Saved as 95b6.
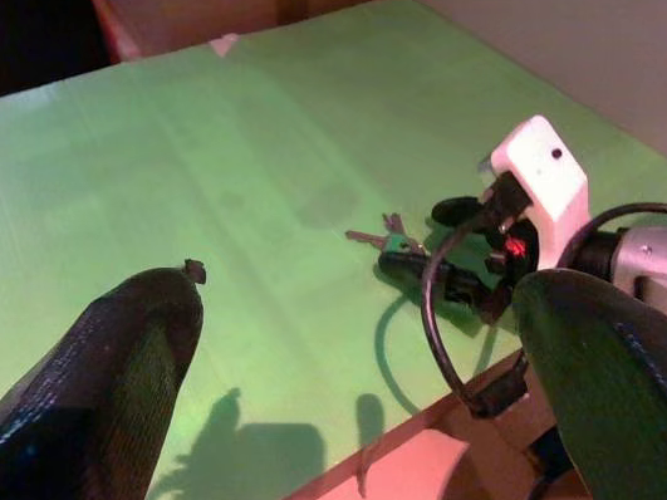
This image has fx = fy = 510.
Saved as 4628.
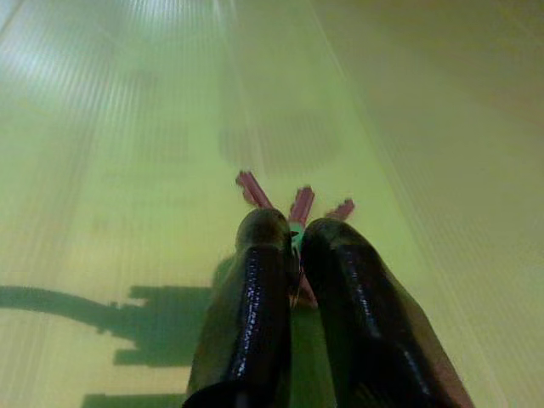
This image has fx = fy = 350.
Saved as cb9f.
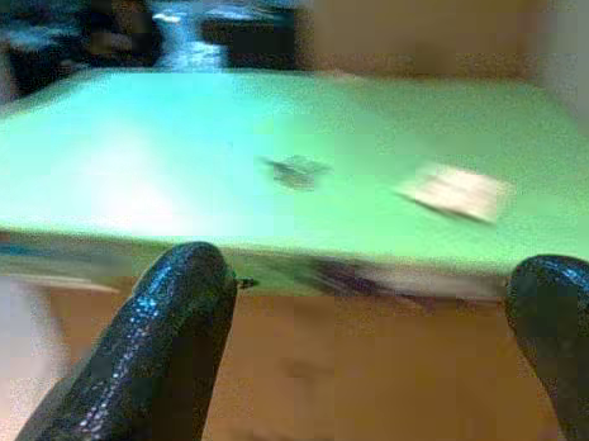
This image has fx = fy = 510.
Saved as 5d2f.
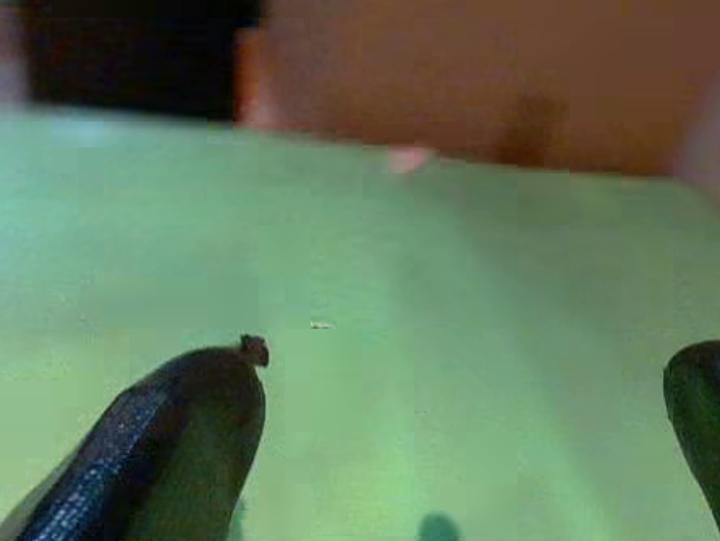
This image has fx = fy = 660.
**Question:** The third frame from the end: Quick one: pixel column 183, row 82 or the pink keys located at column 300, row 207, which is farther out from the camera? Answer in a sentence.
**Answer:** For the pink keys located at column 300, row 207 versus pixel column 183, row 82, the deeper object is pixel column 183, row 82.

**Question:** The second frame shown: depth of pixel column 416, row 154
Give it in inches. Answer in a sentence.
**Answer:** From where the picture was taken, pixel column 416, row 154 is about 6.3 inches away.

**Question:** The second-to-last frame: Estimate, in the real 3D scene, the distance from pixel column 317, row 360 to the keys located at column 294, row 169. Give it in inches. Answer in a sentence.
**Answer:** In the real scene, pixel column 317, row 360 and the keys located at column 294, row 169 are separated by 6.9 inches, point to point.

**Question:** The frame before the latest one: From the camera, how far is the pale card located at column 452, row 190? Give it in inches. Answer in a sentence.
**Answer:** Looking through the camera, the pale card located at column 452, row 190 is about 15.0 inches away.

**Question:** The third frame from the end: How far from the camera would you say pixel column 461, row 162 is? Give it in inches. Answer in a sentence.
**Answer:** From where the picture was taken, pixel column 461, row 162 is about 6.3 inches away.

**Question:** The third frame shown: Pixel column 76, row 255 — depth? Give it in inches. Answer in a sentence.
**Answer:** Pixel column 76, row 255 lies at roughly 13.8 inches from the camera.

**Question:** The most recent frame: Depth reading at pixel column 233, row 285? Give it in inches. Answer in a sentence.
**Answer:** Seen from the camera, pixel column 233, row 285 lies at a depth of 13.2 inches.

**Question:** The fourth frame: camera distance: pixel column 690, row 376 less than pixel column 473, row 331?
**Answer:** Yes

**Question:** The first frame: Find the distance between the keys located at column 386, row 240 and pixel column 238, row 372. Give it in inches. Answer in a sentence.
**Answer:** The distance separating the keys located at column 386, row 240 and pixel column 238, row 372 is roughly 6.0 inches.

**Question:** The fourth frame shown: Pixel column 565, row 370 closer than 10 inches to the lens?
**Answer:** No

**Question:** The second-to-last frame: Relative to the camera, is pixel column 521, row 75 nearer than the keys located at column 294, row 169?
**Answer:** No

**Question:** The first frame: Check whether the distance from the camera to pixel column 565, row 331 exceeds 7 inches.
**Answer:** No

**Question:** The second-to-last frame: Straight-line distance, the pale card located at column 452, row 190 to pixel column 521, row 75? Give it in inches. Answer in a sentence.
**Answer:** The distance from the pale card located at column 452, row 190 to pixel column 521, row 75 is 18.9 inches.

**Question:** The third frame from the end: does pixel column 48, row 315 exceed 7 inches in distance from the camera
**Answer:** No

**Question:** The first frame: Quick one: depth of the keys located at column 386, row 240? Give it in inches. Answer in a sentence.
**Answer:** The keys located at column 386, row 240 appear at a camera distance of 15.6 inches.

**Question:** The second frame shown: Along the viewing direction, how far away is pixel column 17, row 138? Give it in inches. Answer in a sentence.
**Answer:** Pixel column 17, row 138 lies at roughly 5.3 inches from the camera.

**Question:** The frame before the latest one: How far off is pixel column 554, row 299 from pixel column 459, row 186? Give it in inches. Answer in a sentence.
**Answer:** The Euclidean distance from pixel column 459, row 186 to pixel column 554, row 299 measures 12.5 inches.

